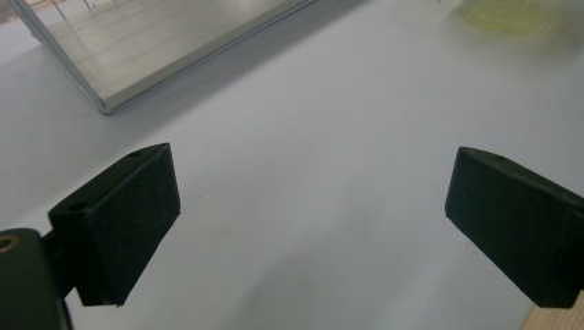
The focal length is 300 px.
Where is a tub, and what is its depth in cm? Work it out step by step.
Location: (504, 15)
Edges: (462, 17), (551, 17)
Apparent size = 551 - 462 = 89 px
Real size ≈ 7.5 cm
Distance = focal length * real size / apparent size = 300 * 7.5 / 89 = 25.3 cm
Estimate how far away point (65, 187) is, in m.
0.188
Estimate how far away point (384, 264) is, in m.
0.147
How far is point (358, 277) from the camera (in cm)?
14.4
